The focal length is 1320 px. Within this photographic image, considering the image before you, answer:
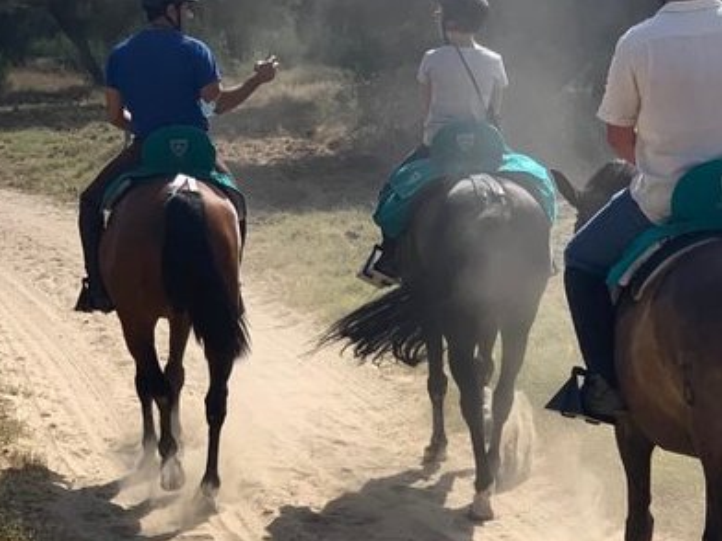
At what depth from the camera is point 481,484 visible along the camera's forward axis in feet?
23.9

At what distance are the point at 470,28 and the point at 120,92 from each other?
215 centimetres

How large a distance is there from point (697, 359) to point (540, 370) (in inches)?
217

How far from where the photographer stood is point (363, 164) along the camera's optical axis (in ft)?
74.0

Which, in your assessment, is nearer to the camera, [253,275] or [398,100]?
[253,275]

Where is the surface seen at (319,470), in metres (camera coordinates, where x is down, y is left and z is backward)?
(1.25, 0.26, -8.24)

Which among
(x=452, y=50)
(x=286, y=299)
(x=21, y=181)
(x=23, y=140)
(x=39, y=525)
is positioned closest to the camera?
(x=39, y=525)

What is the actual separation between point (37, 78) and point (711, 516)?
150 ft

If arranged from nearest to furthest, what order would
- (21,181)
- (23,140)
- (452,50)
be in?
(452,50) → (21,181) → (23,140)

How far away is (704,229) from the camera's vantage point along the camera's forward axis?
4.73 meters

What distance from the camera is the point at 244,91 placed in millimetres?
8537

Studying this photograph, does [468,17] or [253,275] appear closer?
[468,17]

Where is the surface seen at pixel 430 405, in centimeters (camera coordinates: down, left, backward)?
(97, -50, -945)

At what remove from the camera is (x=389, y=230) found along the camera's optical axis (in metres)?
8.04

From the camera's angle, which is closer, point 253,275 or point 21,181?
point 253,275

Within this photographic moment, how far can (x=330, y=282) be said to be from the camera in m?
13.4

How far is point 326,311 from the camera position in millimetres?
12291

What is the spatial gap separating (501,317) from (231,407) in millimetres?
2851

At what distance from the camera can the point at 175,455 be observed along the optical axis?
306 inches

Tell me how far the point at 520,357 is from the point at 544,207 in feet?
2.97

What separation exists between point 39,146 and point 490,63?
2107 centimetres

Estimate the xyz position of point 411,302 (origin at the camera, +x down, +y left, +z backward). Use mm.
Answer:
(196, -308, -7997)

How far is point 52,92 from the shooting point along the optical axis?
4395 cm
